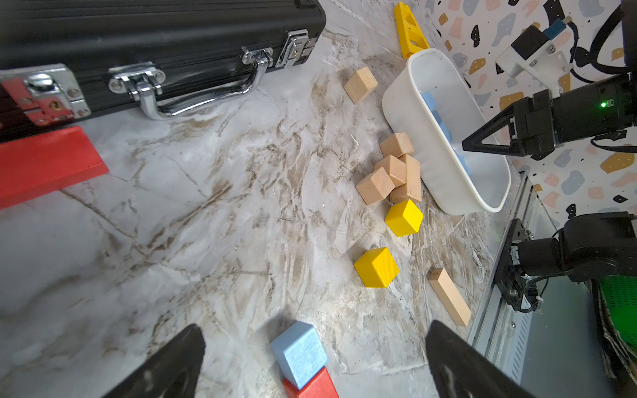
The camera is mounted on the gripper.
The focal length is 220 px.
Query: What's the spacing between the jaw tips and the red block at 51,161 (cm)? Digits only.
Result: 18.7
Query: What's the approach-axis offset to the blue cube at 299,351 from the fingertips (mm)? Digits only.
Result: 42
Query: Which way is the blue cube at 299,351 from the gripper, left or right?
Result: left
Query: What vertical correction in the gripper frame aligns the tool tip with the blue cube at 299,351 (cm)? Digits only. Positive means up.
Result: -7.9
